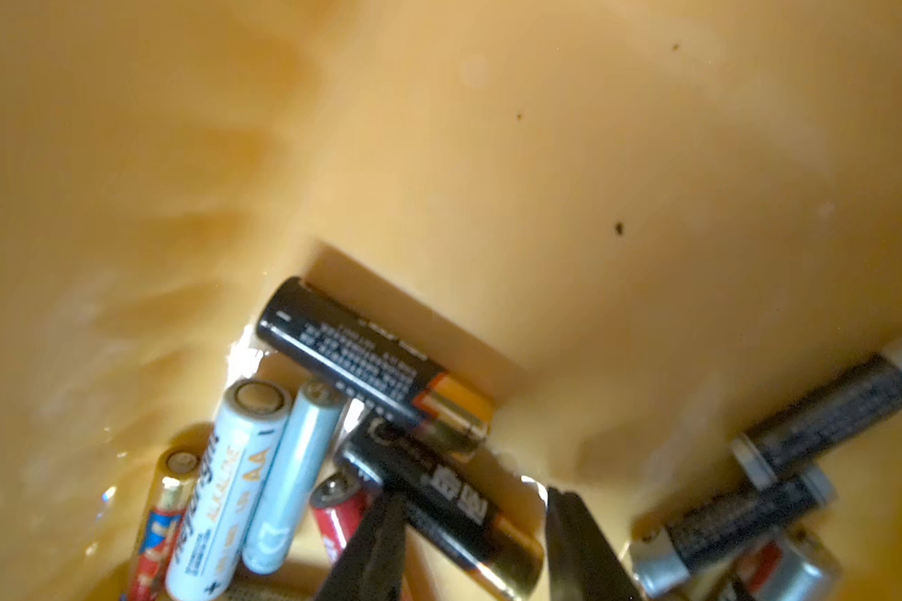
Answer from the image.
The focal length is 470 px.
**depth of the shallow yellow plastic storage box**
86 millimeters

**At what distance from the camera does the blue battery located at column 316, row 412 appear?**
97 millimeters

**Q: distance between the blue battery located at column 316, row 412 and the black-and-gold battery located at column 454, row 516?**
35 millimeters

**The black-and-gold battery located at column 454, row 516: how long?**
49 millimeters

